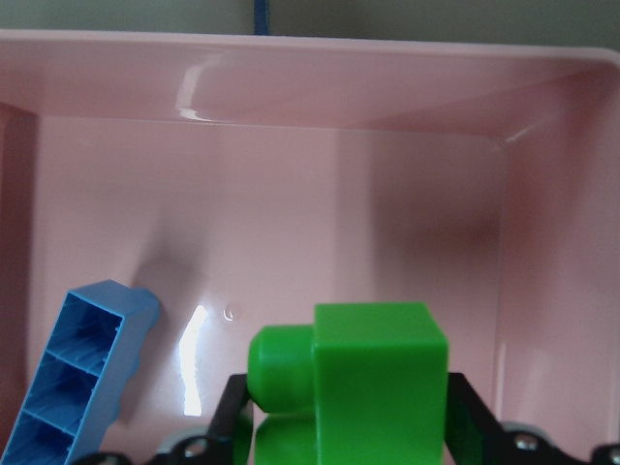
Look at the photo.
### how far r the fingers from the box near (255, 179)
About 149 mm

